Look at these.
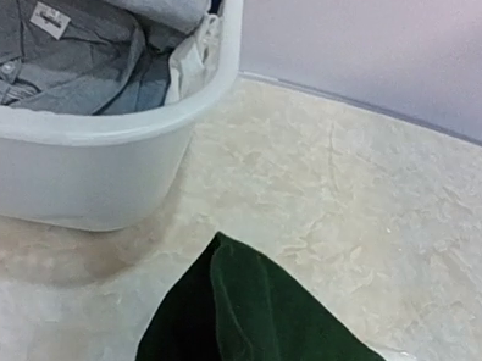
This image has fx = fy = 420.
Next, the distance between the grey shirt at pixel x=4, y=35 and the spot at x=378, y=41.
Looks like 395 mm.
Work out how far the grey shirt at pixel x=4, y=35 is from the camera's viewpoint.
Around 296 mm.
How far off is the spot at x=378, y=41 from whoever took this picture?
It's 455 mm away.
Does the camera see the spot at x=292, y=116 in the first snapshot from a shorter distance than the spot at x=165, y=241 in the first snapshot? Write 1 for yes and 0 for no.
0
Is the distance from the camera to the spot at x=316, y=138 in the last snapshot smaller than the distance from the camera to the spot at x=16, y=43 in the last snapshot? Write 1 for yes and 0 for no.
0
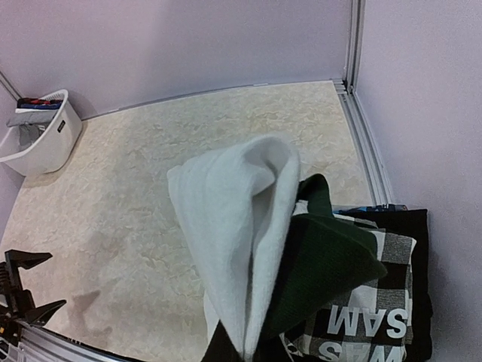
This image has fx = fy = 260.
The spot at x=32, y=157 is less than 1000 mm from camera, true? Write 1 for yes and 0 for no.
1
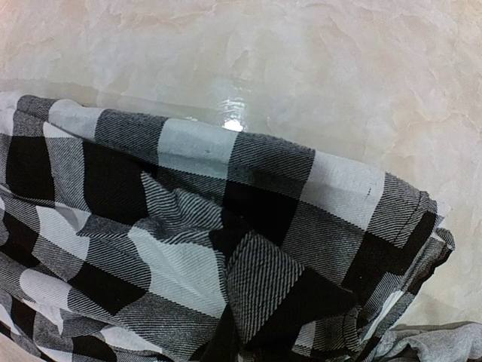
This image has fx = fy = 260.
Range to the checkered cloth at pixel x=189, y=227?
Around 118 mm.
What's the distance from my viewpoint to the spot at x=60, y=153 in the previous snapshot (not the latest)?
I'd say 675 mm.
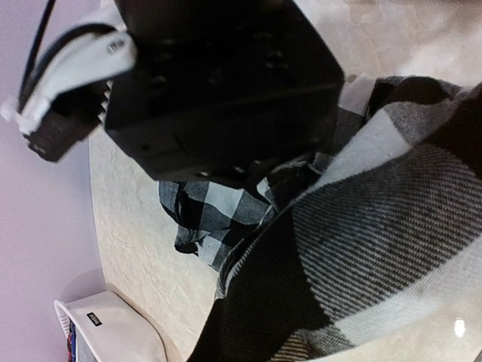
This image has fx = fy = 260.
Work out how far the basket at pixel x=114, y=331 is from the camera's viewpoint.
391 mm from the camera.
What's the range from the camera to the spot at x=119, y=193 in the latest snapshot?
Depth: 430 mm.
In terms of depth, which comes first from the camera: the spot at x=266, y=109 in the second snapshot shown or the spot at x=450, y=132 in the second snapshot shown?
That's the spot at x=450, y=132 in the second snapshot shown.
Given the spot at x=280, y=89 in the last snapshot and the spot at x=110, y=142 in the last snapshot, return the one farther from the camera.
Looks like the spot at x=110, y=142 in the last snapshot.
